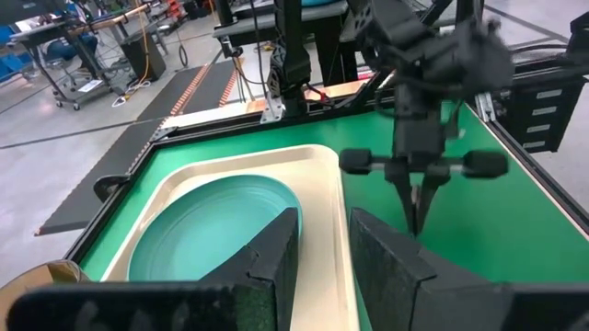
Seen from the camera, pixel (496, 275) lies at a depth of 347 mm.
Seen from the camera, pixel (71, 93) lies at a depth of 4296 mm.
In camera coordinates, pixel (77, 211) has a depth of 2144 mm.
Pixel (219, 245) is at a depth of 458 mm.
Measured from the camera, pixel (180, 135) is 786 mm away.
